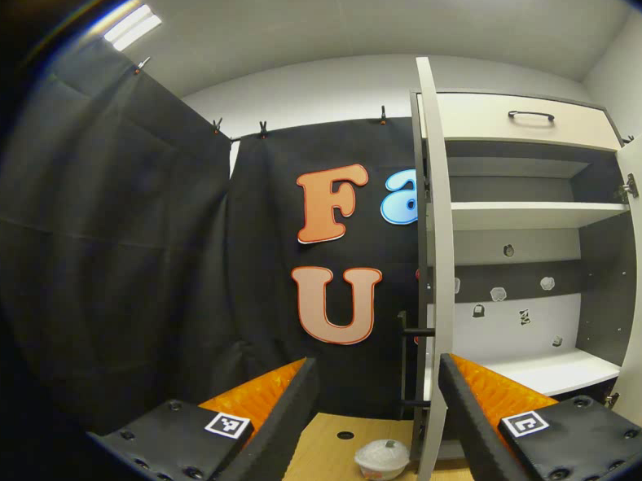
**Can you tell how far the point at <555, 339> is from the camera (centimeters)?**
47.8 centimeters

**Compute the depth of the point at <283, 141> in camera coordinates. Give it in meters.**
1.113 meters

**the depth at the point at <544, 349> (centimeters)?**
49.1 centimeters

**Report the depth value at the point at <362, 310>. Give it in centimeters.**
89.2 centimeters

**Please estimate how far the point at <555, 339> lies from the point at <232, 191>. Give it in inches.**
54.2 inches

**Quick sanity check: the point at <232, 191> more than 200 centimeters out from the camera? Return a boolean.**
False

